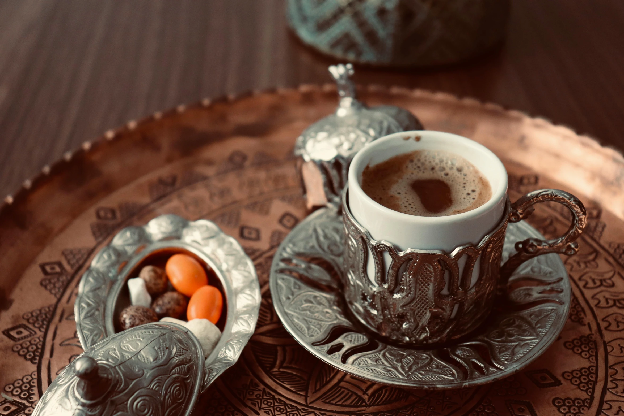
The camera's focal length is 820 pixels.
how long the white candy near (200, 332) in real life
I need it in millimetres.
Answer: My estimate is 23 mm.
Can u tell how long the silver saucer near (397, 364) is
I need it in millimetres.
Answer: Probably 117 mm.
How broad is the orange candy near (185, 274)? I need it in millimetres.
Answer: Just about 15 mm.
